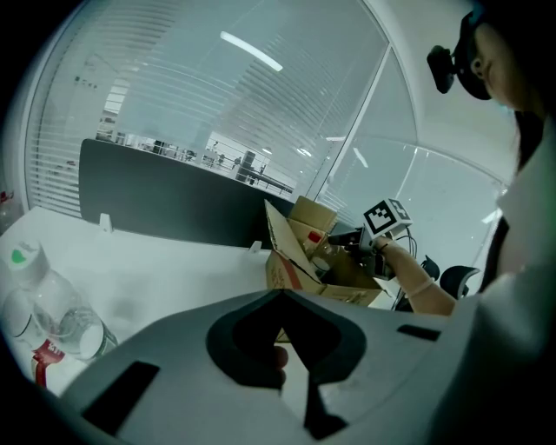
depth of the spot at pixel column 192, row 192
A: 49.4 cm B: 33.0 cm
B: 33.0 cm
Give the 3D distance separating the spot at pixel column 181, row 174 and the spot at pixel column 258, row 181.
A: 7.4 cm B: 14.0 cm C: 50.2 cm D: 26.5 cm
D: 26.5 cm
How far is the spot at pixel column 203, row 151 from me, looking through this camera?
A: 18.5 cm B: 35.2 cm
B: 35.2 cm
